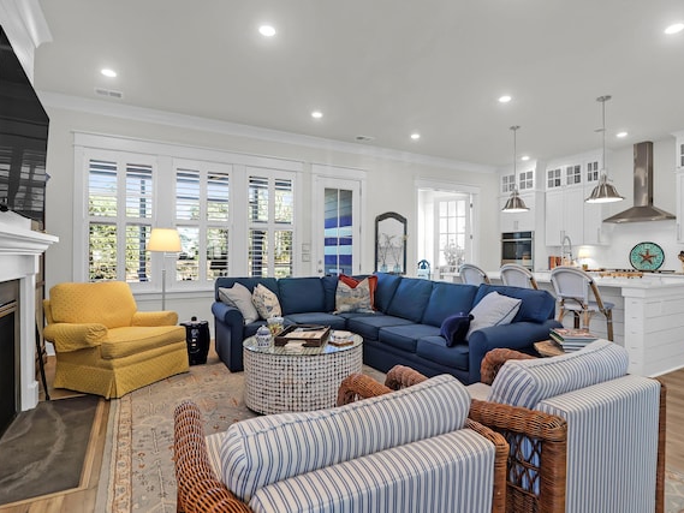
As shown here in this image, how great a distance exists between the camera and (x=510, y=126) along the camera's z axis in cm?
550

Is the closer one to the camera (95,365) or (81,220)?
(95,365)

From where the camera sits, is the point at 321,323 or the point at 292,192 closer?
the point at 321,323

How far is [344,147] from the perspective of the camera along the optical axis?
21.1ft

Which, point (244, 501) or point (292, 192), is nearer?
point (244, 501)

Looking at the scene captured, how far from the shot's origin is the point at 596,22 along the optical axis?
3015mm

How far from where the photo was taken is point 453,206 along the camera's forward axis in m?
8.95

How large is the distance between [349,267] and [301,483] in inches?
223

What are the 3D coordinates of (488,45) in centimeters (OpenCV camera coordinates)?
(120, -173, 338)

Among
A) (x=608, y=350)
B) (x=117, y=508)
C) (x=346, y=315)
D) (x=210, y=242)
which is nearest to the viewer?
(x=608, y=350)

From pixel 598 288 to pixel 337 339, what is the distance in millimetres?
2801

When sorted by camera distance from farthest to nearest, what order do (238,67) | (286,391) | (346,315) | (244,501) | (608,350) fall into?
(346,315) > (238,67) > (286,391) > (608,350) > (244,501)

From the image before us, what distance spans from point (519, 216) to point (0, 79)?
7580 mm

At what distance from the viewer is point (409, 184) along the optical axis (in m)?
7.08

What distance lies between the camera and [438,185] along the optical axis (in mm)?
7365

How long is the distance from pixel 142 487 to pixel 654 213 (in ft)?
23.1

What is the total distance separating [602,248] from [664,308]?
11.3 ft

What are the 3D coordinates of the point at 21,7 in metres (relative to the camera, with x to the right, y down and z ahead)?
(-2.11, -1.64, 2.81)

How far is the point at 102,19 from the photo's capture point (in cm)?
313

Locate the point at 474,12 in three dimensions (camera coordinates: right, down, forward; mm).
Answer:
(938, -1728, 2942)

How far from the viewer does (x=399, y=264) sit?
22.9ft

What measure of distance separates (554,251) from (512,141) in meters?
2.53

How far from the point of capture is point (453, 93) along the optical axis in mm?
4402
